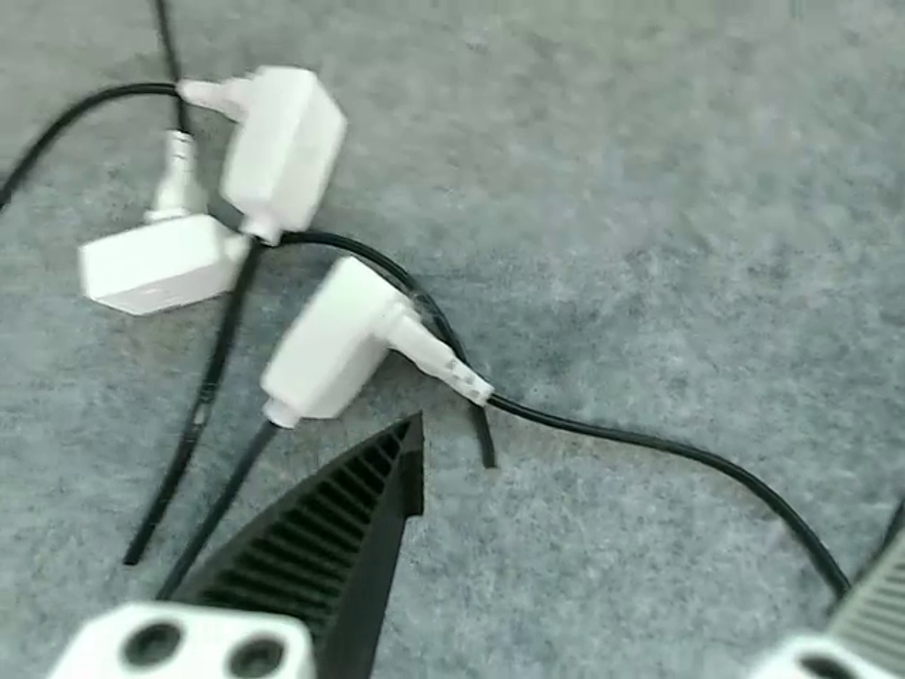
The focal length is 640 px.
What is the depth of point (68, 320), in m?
0.25
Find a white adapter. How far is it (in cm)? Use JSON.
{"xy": [287, 140], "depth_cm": 20.5}
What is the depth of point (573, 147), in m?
0.21
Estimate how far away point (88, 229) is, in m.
0.26
